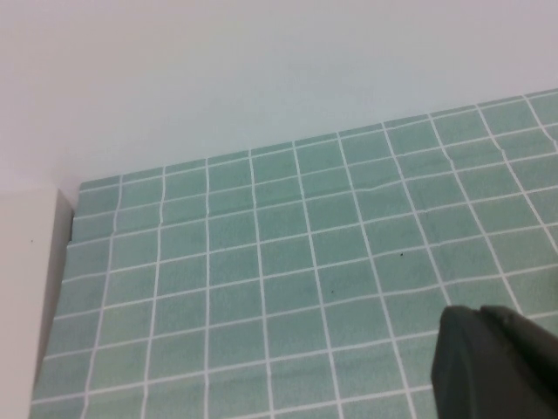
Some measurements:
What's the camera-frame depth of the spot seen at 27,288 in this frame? 57.0 centimetres
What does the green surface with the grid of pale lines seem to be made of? It looks like ceramic tiles with pale grout between them.
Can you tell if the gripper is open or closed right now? I can't tell for sure, because only a dark shape that may be part of the gripper shows at the lower right edge.
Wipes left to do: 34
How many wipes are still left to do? There are 34 wipes left to do.
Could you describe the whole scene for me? A green tiled surface with pale grout lines fills most of the view, with a plain pale area above it and a whitish strip down the left side. A dark, blurry shape pokes in at the lower right corner. The tiles themselves look mostly bare.
